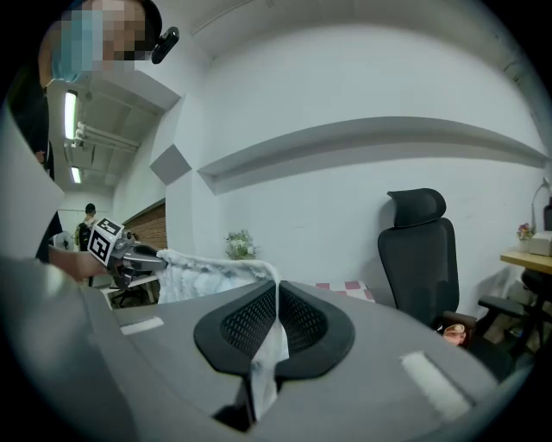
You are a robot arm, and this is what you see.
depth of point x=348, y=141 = 59.0 centimetres
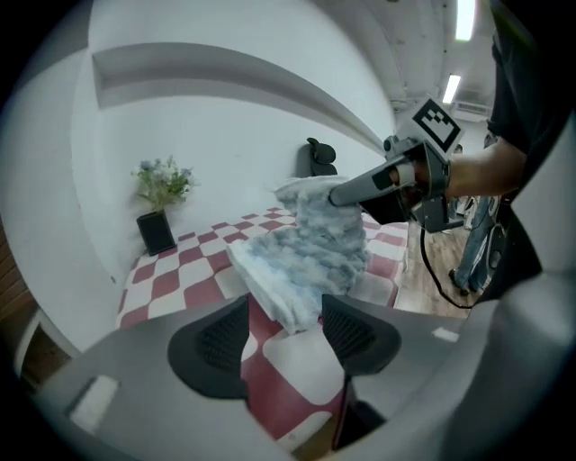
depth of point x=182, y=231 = 48.6 centimetres
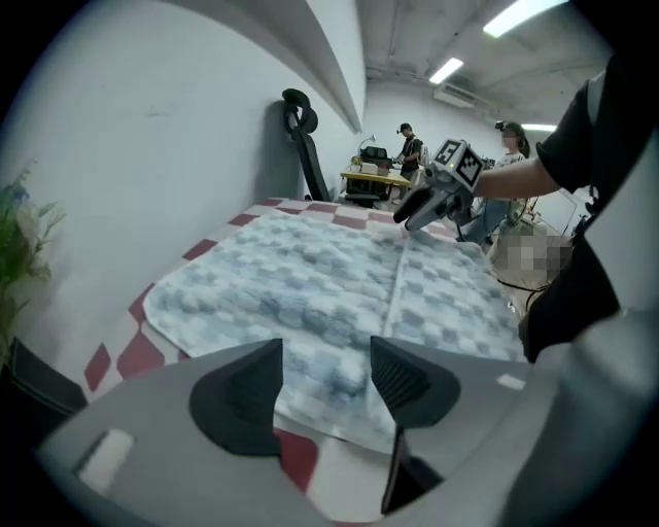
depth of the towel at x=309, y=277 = 21.7 centimetres
